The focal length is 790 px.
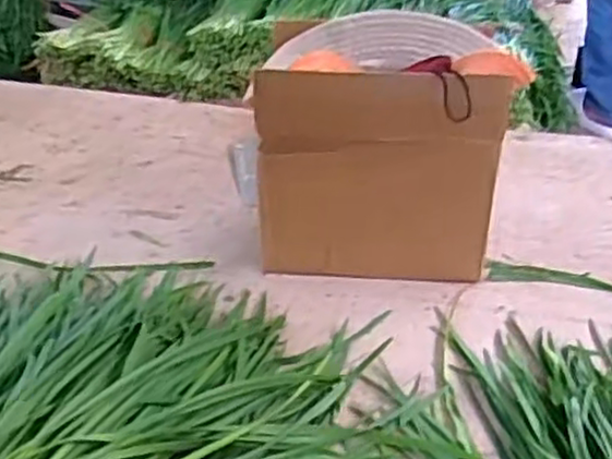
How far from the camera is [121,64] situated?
173.0 cm

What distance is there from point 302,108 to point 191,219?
247 millimetres

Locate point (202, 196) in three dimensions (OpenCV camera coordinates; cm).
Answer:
(-12.3, -3.9, 94.1)

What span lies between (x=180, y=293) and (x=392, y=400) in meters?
0.233

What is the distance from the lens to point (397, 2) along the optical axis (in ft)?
5.590

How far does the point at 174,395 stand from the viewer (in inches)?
23.51

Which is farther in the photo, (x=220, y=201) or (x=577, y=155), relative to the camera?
(x=577, y=155)

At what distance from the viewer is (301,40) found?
800 mm

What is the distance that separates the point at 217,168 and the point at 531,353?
478 millimetres

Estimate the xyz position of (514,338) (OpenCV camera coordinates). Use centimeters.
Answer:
(19.1, 10.0, 71.5)

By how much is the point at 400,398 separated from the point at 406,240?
7.14 inches

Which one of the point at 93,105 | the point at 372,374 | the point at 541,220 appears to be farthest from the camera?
the point at 93,105

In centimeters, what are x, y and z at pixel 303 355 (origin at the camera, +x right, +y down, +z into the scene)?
(-0.2, 11.2, 69.8)

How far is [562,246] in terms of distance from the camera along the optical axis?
0.850 m

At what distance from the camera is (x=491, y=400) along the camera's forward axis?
2.095ft

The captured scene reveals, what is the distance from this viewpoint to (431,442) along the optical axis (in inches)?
23.71

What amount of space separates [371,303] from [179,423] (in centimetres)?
26.8

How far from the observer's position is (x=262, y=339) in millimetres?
695

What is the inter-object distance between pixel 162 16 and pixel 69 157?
88.5 cm

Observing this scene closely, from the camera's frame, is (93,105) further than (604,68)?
No

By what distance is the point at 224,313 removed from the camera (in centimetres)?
74.8

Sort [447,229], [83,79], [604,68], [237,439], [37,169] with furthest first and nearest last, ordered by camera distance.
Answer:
[604,68] → [83,79] → [37,169] → [447,229] → [237,439]
